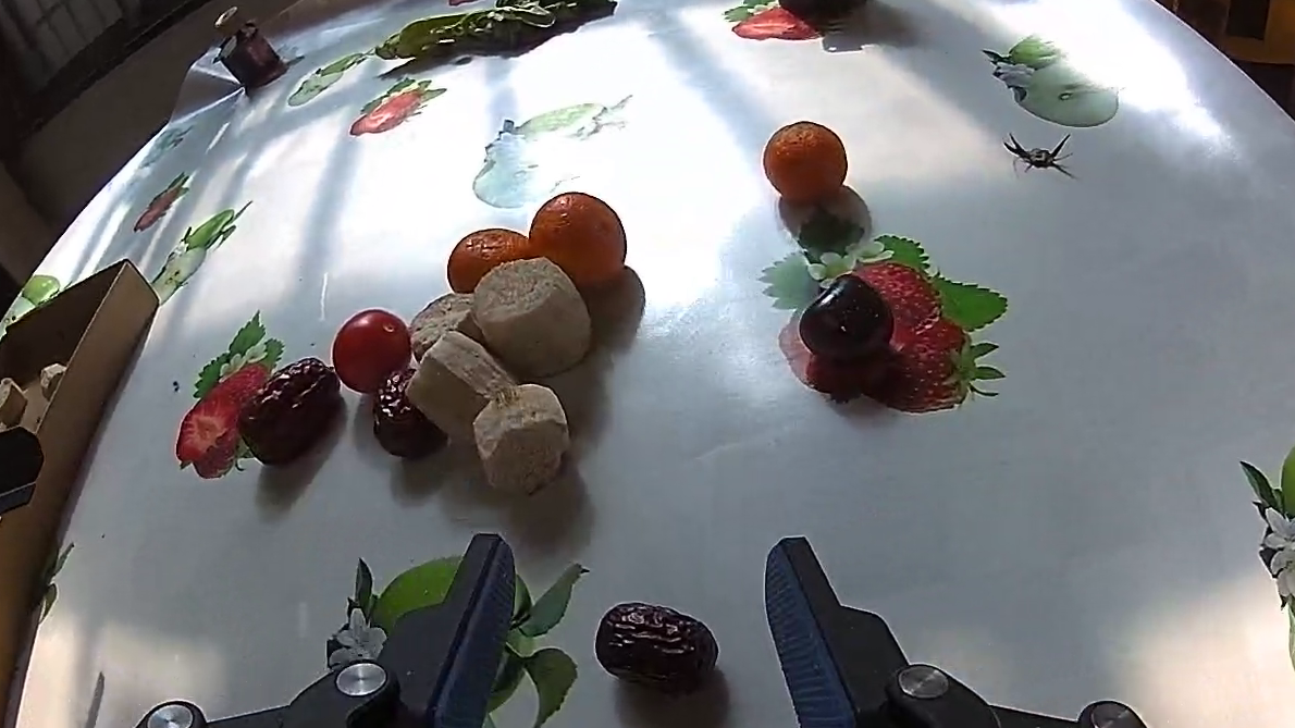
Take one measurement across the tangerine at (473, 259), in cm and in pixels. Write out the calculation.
Real size ~ 3.0 cm
Opposite edges: (447, 276), (520, 232)
Size in pixels = sqrt((520 - 447)**2 + (276 - 232)**2) = 85 px
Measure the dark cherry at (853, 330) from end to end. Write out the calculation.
Real size ~ 2.3 cm
Opposite edges: (818, 296), (877, 354)
Size in pixels = sqrt((877 - 818)**2 + (354 - 296)**2) = 83 px
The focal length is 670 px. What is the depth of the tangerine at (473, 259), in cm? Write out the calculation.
Depth = focal length * real size / size in pixels = 670 * 3.0 / 85 = 23.6 cm
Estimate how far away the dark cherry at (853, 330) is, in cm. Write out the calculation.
Depth = focal length * real size / size in pixels = 670 * 2.3 / 83 = 18.6 cm
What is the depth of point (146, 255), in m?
0.413
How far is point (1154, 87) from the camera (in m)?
0.207
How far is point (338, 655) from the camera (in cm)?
17.1
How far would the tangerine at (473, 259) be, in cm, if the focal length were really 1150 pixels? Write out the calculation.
Depth = focal length * real size / size in pixels = 1150 * 3.0 / 85 = 40.6 cm
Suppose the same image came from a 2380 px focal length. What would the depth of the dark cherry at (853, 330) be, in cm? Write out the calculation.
Depth = focal length * real size / size in pixels = 2380 * 2.3 / 83 = 66.0 cm
